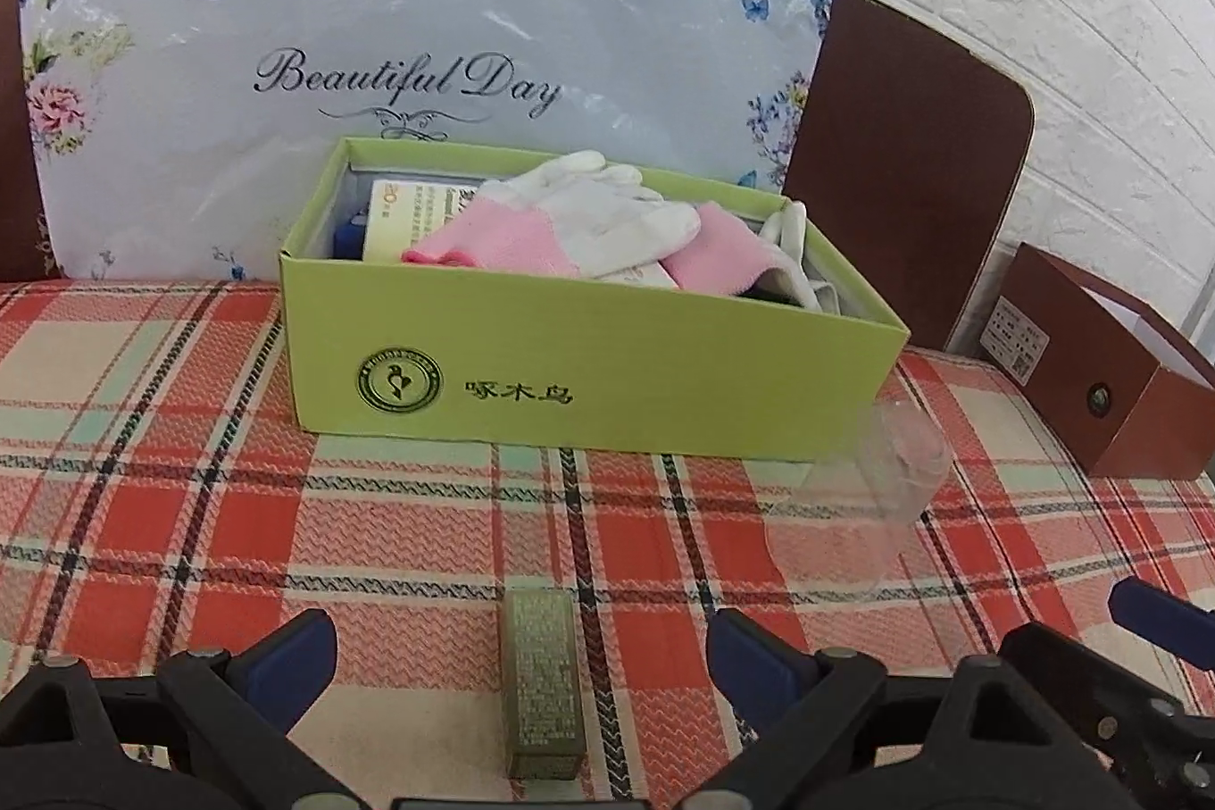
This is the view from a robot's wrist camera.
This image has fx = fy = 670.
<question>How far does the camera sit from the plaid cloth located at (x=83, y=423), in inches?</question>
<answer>10.6 inches.</answer>
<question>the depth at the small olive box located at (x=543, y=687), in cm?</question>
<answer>19.6 centimeters.</answer>
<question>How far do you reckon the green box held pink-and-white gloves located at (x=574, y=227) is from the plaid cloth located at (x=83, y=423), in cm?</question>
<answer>25.3 centimeters.</answer>
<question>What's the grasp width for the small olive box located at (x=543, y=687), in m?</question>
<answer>0.025 meters.</answer>
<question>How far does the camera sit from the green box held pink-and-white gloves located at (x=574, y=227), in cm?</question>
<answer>29.2 centimeters.</answer>
